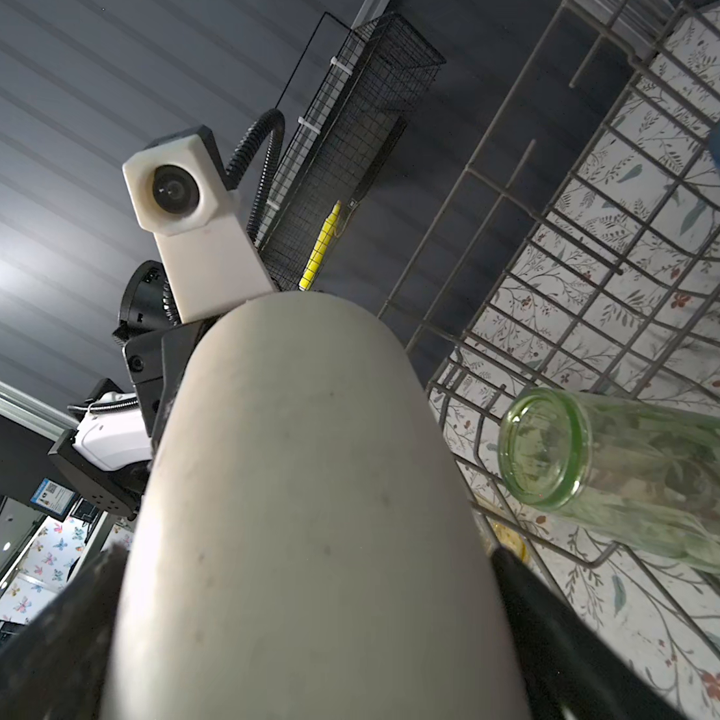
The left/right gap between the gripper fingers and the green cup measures 17.6 centimetres to the right.
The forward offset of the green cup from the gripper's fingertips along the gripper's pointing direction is 9.2 centimetres.
